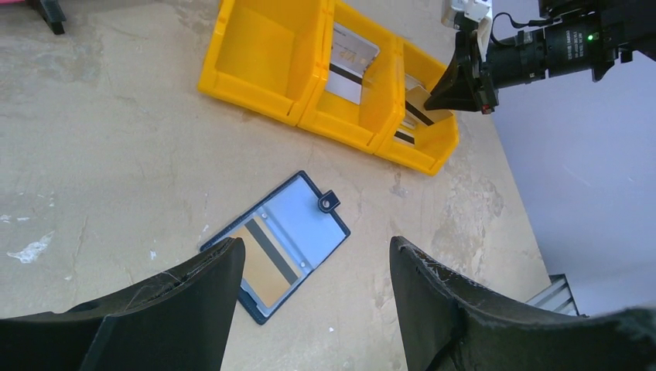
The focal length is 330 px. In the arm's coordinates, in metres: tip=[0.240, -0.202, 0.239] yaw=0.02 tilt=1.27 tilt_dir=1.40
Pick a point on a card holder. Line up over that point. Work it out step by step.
Card holder: pixel (292, 231)
Where the gripper would land: (205, 288)
Offset right in the picture ≈ 0.086 m
Offset up in the picture ≈ 0.067 m
Picture right, in the arm's axes = (cos(yaw), sin(yaw)) = (cos(0.02), sin(0.02)) = (1.000, 0.020)
Picture up, in the arm's axes = (-sin(yaw), cos(yaw)) = (-0.020, 1.000)
Move = offset right × picture right + offset up × picture up = 0.086 × (1.000, 0.020) + 0.067 × (-0.020, 1.000) = (0.085, 0.069) m
Goal = tip + move = (0.240, -0.202) + (0.085, 0.069) = (0.325, -0.133) m
Length of the move = √(0.085² + 0.069²) = 0.109 m
Already lined up (within 0.02 m)? 0.109 ≥ 0.02, so no
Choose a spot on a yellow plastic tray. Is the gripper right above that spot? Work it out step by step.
Yellow plastic tray: pixel (267, 58)
Where the gripper would land: (205, 288)
Offset right in the picture ≈ 0.034 m
Offset up in the picture ≈ 0.296 m
Picture right, in the arm's axes = (cos(yaw), sin(yaw)) = (cos(0.02), sin(0.02)) = (1.000, 0.020)
Picture up, in the arm's axes = (-sin(yaw), cos(yaw)) = (-0.020, 1.000)
Move = offset right × picture right + offset up × picture up = 0.034 × (1.000, 0.020) + 0.296 × (-0.020, 1.000) = (0.028, 0.297) m
Goal = tip + move = (0.240, -0.202) + (0.028, 0.297) = (0.268, 0.095) m
Length of the move = √(0.028² + 0.297²) = 0.298 m
Lined up (within 0.02 m)? 0.298 ≥ 0.02, so no
